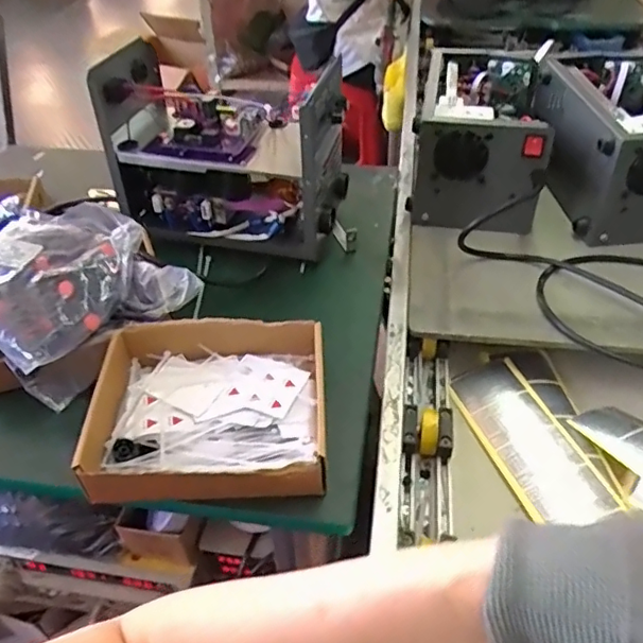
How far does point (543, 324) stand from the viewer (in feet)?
2.342

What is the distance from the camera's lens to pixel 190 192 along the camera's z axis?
0.779m

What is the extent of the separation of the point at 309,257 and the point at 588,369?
14.69 inches

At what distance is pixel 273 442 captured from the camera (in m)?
0.573

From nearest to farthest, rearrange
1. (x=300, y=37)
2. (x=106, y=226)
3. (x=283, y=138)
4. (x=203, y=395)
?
(x=203, y=395) < (x=106, y=226) < (x=283, y=138) < (x=300, y=37)

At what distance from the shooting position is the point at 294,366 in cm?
64.3

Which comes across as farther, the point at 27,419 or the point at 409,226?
the point at 409,226

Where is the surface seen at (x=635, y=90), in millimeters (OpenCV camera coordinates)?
(488, -360, 932)

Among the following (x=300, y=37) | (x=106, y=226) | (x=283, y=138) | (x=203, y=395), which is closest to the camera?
(x=203, y=395)

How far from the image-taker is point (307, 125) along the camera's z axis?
66.3 cm

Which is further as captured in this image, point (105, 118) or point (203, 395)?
point (105, 118)

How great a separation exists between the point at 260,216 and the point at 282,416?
1.055 feet

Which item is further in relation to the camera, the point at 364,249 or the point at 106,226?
the point at 364,249

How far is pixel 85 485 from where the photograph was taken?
1.673ft

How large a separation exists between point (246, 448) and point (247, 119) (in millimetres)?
451

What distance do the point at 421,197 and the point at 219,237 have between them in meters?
0.289

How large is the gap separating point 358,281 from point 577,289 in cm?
28.3

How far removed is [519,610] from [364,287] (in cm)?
57.6

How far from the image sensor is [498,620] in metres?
0.213

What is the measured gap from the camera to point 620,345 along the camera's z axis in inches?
26.91

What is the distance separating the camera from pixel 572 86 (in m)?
0.832

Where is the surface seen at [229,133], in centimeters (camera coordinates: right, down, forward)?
(-11.5, -23.7, 75.2)

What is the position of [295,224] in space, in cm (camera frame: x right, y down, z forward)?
(-3.5, -13.1, 81.0)
